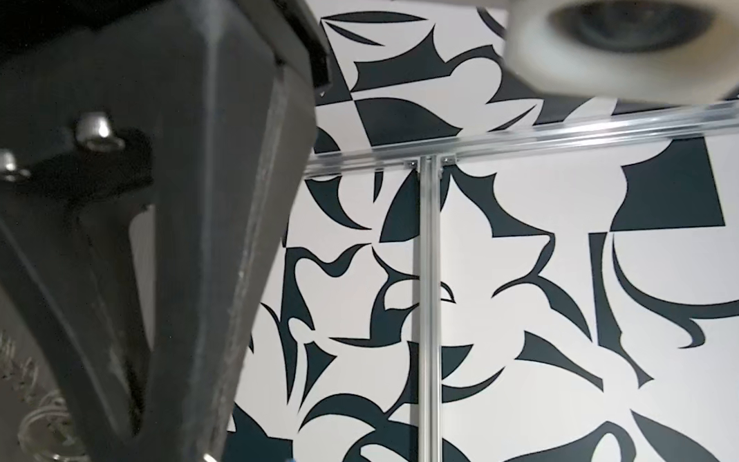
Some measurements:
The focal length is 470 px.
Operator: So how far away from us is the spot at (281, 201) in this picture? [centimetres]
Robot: 9.1 cm.
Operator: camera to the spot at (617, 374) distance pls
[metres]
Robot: 0.702 m.
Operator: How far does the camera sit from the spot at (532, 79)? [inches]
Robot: 3.3 in.
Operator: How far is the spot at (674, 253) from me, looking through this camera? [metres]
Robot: 0.754 m.
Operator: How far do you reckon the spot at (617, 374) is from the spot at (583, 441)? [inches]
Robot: 3.9 in.
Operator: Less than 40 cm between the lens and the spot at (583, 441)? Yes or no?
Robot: No.
